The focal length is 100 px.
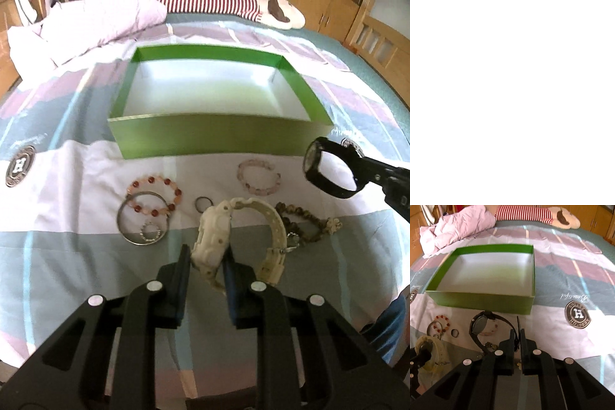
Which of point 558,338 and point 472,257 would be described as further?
point 472,257

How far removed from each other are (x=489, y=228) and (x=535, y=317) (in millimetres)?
688

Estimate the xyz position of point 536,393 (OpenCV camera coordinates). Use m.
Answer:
(0.044, 0.171, 0.151)

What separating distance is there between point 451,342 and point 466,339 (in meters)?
0.044

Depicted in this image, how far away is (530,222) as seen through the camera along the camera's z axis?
661mm

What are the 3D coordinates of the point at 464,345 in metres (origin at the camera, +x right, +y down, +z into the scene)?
(-0.110, 0.085, 0.206)

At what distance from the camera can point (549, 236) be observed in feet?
1.564

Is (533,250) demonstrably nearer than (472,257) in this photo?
Yes

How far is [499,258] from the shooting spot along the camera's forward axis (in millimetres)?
328

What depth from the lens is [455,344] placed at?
8.09 inches

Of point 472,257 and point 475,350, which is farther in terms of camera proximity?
point 472,257

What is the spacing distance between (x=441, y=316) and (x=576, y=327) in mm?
355

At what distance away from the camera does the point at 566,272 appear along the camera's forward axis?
1.031 ft

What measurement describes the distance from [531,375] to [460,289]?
0.293 metres

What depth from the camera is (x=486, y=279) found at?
0.984ft

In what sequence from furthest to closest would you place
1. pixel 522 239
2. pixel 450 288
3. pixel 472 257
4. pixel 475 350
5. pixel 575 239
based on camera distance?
1. pixel 575 239
2. pixel 522 239
3. pixel 472 257
4. pixel 450 288
5. pixel 475 350

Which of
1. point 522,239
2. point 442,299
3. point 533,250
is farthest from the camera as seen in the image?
point 522,239

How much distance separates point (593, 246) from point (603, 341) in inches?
25.92

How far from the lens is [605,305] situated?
9.51 inches

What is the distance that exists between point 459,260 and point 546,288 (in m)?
0.327

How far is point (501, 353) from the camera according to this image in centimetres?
7.9

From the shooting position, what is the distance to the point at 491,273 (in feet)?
1.024

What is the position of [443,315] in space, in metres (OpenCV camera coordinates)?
(-0.193, 0.023, 0.242)
